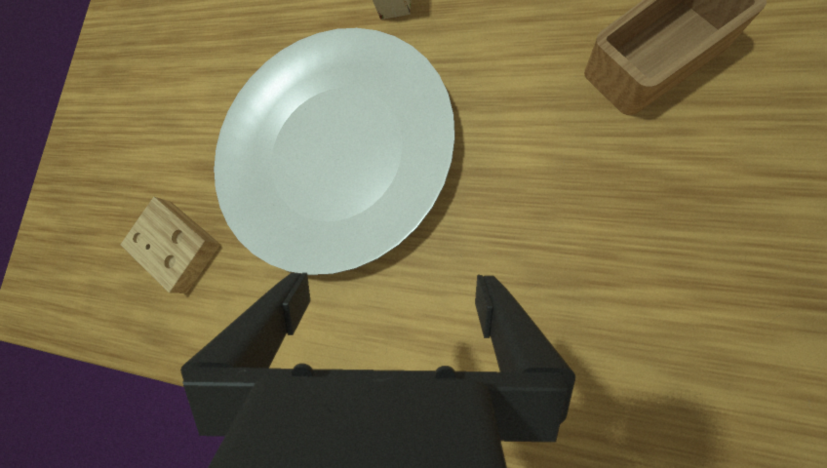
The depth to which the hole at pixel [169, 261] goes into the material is 0.5 centimetres.
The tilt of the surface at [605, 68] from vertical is 0 deg.
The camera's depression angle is 73 deg.
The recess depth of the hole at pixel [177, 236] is 0.6 centimetres.
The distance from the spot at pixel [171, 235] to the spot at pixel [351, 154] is 20.4 centimetres.
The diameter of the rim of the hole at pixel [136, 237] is 1.1 centimetres.
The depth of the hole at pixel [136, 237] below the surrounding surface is 0.4 centimetres.
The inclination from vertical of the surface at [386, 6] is 0 deg.
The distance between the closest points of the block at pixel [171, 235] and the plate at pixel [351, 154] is 3.1 centimetres.
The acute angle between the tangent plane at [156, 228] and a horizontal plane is 0 deg.
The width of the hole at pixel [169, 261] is 1.4 centimetres.
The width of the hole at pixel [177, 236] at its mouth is 1.5 centimetres.
